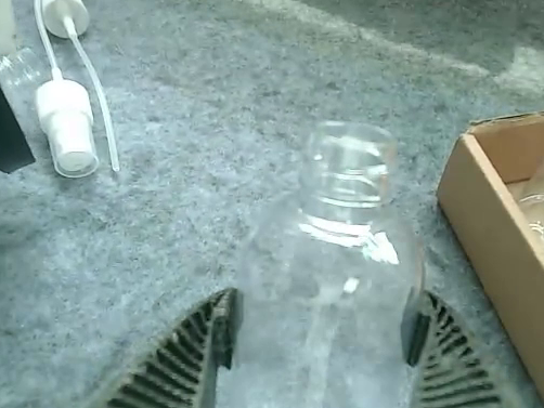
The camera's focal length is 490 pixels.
Question: Give me the range from the camera to the box wall at (510, 262).
Answer: approx. 6.7 inches

Question: Let me know the depth of the spot at (302, 131).
Answer: approx. 9.6 inches

Question: how far past the spot at (255, 366) is the spot at (101, 275), depth-wise
Answer: approx. 2.7 inches

Question: Depth estimate for the spot at (448, 298), please.
Answer: approx. 7.5 inches

Question: how far away is the spot at (453, 189) from the camera in this shot
Answer: approx. 7.9 inches

Question: Looking from the camera, how much further away is the spot at (199, 152) than the spot at (254, 378)?
Answer: approx. 4.2 inches

Question: Using depth, how far is the box wall at (510, 262) from the spot at (302, 131)?
Answer: approx. 4.6 inches

